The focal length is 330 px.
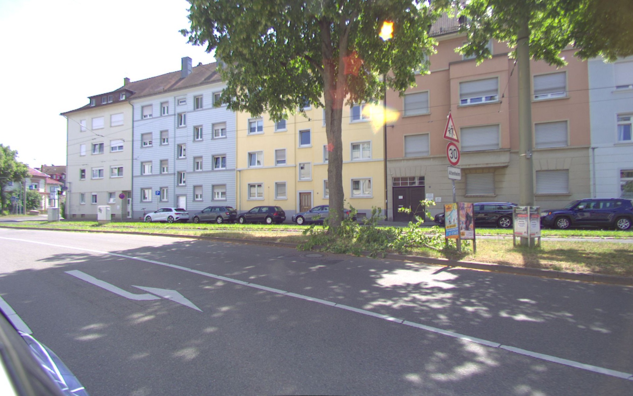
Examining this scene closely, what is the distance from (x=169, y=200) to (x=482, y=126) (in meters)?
30.3

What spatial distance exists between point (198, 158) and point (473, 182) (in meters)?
25.8

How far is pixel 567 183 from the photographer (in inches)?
836

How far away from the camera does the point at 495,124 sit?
22277 millimetres

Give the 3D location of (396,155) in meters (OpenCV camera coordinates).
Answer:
(6.63, -3.14, 25.59)

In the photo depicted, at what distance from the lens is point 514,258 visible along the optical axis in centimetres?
680

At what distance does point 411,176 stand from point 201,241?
20.5 m

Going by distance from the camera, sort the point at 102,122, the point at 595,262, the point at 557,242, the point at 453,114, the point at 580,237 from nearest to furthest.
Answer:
1. the point at 595,262
2. the point at 453,114
3. the point at 557,242
4. the point at 580,237
5. the point at 102,122

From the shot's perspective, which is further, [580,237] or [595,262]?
[580,237]

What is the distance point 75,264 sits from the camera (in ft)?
26.0

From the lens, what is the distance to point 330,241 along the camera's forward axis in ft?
33.1

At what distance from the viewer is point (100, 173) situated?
1591 inches

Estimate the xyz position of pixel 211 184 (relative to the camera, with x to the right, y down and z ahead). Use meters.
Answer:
(-10.10, -1.19, 33.09)

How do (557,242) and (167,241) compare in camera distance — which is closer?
(557,242)

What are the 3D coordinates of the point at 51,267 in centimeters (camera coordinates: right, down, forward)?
(-601, 158, 760)

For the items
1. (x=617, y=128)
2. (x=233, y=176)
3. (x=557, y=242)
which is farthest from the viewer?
(x=233, y=176)

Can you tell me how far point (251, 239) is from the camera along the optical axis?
1183 centimetres

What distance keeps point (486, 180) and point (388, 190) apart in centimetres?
679

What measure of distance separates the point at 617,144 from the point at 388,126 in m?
14.2

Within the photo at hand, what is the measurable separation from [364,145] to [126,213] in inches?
1162

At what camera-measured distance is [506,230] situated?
1403cm

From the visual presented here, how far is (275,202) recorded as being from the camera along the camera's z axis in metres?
30.0

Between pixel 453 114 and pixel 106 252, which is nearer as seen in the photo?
pixel 453 114
